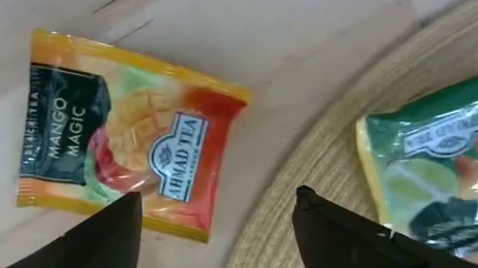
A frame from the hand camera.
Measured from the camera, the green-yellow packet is 12.9 centimetres away.
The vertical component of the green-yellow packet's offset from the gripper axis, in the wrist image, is 0.3 centimetres up.
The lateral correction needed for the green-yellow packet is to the right.
